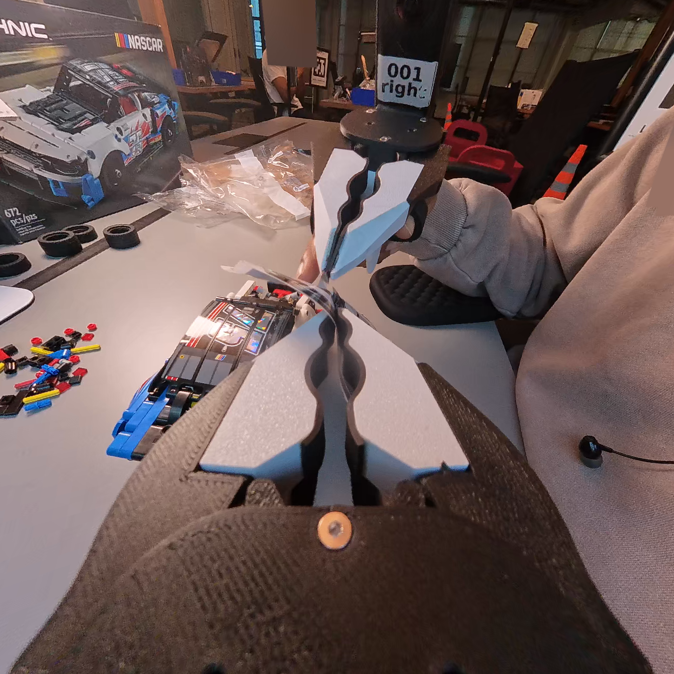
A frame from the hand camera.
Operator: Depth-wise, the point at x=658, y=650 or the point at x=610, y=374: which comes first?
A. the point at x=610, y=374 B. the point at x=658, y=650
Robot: B. the point at x=658, y=650
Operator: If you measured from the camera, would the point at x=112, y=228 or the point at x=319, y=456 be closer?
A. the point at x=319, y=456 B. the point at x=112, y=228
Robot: A. the point at x=319, y=456
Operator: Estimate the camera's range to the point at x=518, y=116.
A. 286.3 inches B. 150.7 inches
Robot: B. 150.7 inches
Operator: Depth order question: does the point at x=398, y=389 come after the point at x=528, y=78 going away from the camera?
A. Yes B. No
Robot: B. No
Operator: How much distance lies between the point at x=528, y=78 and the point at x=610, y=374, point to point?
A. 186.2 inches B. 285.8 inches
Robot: B. 285.8 inches
